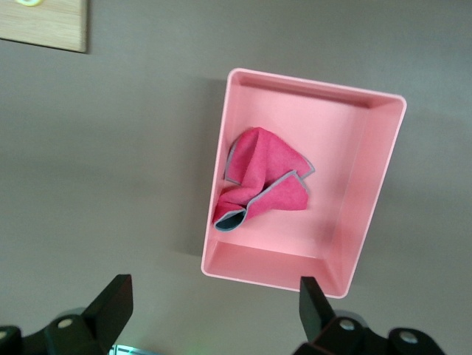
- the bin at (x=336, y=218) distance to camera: 53.0 centimeters
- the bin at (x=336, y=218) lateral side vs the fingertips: right
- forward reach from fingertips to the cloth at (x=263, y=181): 33.1 centimeters
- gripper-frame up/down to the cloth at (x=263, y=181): 1.5 centimeters up
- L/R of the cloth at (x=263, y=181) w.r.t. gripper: right
